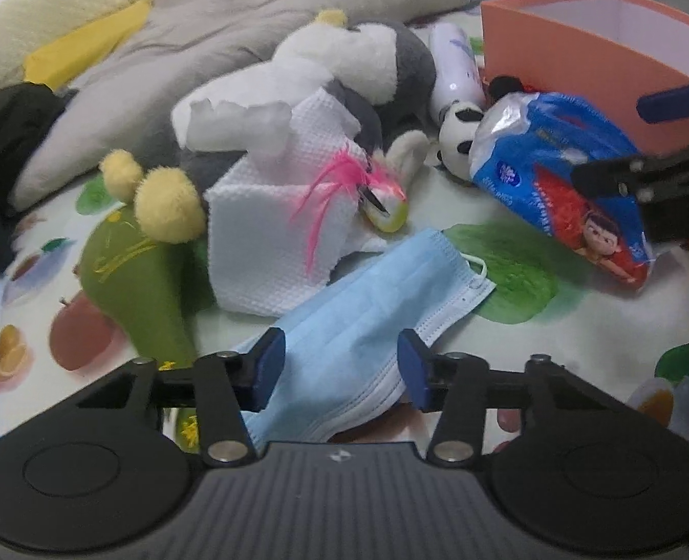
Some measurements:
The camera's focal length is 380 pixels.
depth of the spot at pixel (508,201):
0.207 m
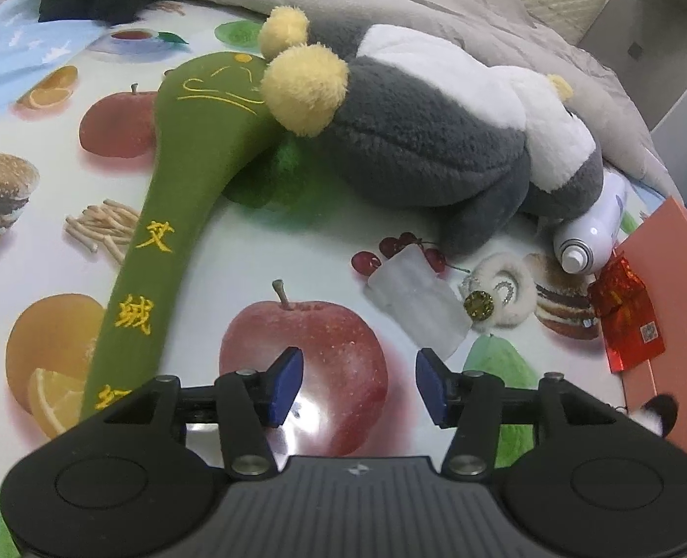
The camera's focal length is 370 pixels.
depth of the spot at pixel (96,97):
0.225 m
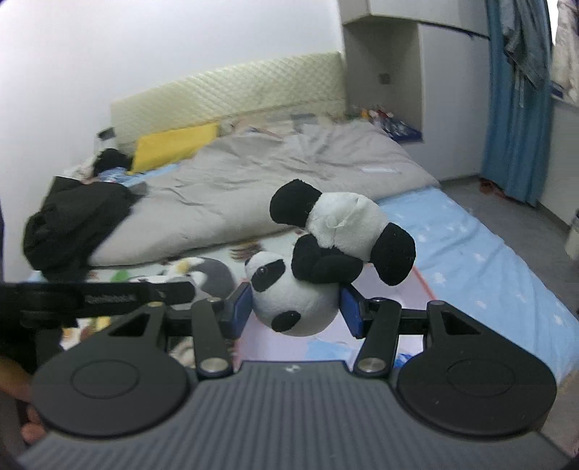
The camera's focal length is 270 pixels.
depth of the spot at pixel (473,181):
1.983 m
